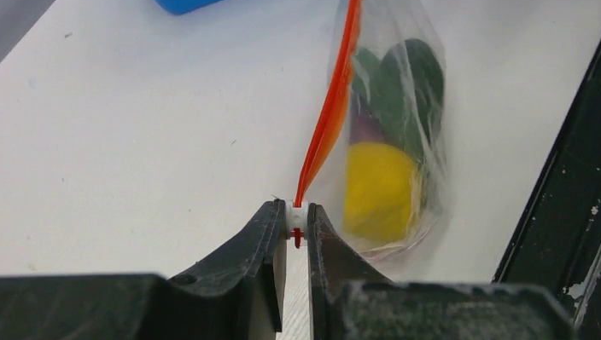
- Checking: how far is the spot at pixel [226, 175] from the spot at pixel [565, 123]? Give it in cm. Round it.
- Around 36 cm.
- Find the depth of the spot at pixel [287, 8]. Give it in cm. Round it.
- It's roughly 48 cm from the lens.
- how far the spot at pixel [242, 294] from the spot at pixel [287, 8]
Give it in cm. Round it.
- Estimated: 47 cm.
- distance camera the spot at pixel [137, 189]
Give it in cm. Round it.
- The depth is 43 cm.
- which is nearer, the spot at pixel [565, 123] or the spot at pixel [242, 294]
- The spot at pixel [242, 294] is closer to the camera.
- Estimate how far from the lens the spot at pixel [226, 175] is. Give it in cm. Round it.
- It's 41 cm away.
